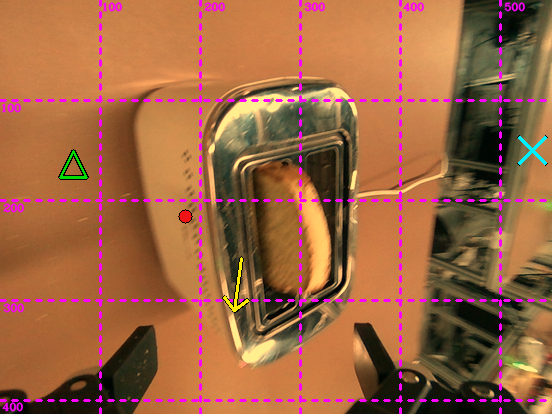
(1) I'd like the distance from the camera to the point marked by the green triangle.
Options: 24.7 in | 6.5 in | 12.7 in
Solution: 12.7 in
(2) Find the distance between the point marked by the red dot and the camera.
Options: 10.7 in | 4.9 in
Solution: 10.7 in
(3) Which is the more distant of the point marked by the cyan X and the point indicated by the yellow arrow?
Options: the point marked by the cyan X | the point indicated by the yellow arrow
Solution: the point marked by the cyan X
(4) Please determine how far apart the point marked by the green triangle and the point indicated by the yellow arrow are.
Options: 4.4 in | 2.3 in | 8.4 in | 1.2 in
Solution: 8.4 in
